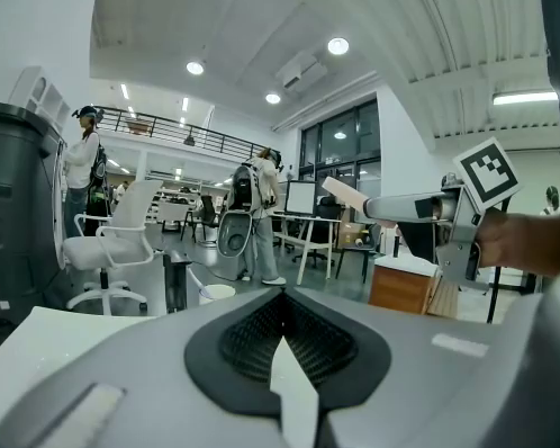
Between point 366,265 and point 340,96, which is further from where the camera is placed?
point 340,96

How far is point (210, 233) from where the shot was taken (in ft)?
13.228

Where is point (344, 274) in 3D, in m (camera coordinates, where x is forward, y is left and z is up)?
(2.233, -0.883, -0.697)

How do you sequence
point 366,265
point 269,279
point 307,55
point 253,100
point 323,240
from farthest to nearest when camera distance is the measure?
point 253,100
point 307,55
point 323,240
point 366,265
point 269,279

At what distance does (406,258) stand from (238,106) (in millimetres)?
6835

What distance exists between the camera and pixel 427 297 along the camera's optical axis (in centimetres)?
88.1

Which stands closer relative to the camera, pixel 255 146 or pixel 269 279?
pixel 269 279

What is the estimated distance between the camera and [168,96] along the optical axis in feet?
13.950

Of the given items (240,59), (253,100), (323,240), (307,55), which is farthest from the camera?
(253,100)

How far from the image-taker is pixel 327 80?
4.269m

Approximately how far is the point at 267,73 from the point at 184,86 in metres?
2.792

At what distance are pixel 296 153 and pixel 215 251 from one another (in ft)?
16.282

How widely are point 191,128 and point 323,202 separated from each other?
5.135 m

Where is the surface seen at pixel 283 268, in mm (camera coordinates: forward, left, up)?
(2304, -54, -609)

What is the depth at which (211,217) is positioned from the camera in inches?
114.52

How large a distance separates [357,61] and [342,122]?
6.461ft

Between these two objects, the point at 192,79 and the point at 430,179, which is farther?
the point at 192,79

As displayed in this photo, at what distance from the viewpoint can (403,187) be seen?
3.221 m

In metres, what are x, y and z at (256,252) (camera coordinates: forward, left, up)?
(1.830, 0.249, -0.312)

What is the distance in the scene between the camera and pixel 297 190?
2.146 metres

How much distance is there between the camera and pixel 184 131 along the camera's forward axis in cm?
486.4

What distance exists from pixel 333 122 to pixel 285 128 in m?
2.178

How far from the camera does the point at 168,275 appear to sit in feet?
0.864
